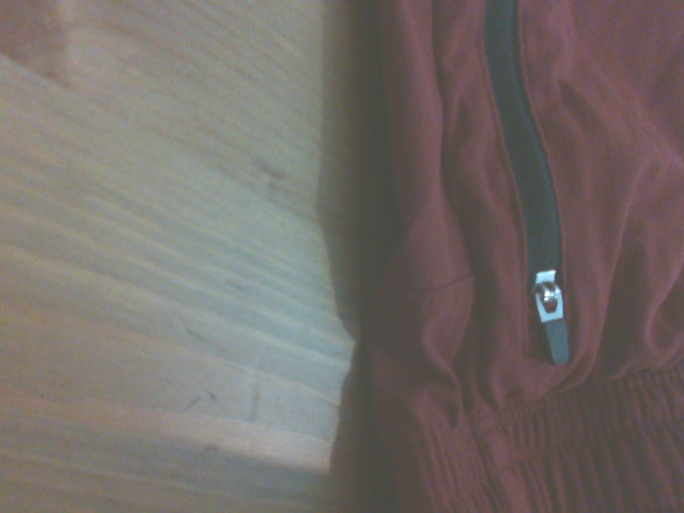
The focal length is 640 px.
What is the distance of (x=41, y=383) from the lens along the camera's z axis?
0.101 meters

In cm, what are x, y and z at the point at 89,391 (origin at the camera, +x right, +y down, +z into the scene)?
(-4.0, 2.1, 10.6)

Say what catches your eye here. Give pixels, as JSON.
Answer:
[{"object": "pocket zip", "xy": [548, 310]}]

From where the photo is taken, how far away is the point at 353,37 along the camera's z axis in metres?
0.143

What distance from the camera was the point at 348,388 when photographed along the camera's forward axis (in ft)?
0.466

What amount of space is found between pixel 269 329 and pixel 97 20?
6.3cm

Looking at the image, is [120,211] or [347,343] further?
[347,343]

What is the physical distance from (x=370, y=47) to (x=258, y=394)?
81 mm

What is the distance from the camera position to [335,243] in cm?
13.9

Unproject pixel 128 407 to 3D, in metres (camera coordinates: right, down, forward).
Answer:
(-0.035, 0.024, 0.110)

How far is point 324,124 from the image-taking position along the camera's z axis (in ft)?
0.452

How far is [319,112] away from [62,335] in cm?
6.8

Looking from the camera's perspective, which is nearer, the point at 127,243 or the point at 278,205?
the point at 127,243

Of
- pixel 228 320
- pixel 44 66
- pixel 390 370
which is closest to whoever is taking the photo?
pixel 44 66

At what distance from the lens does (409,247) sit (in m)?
0.138

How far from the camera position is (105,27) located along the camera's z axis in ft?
0.353

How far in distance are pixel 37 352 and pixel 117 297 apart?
1.5cm

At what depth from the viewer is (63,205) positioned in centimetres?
10.3
